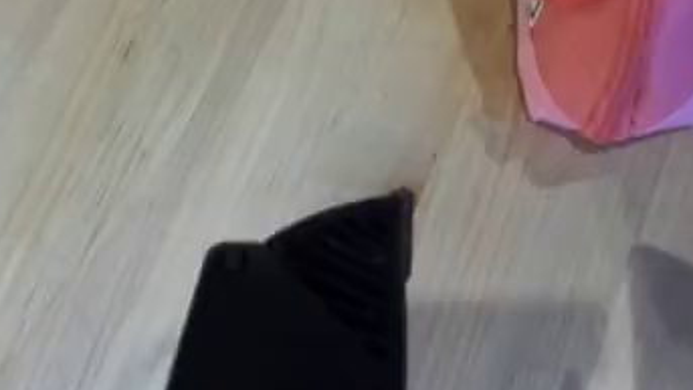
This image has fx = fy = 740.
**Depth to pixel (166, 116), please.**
0.328 metres.

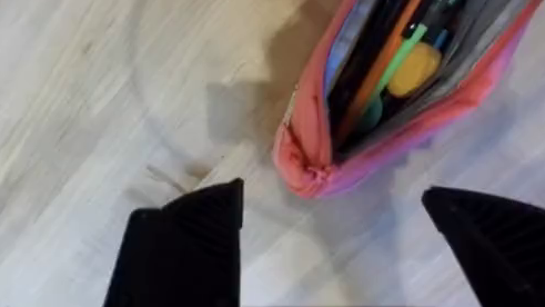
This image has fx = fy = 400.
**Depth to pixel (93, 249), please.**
0.384 metres.

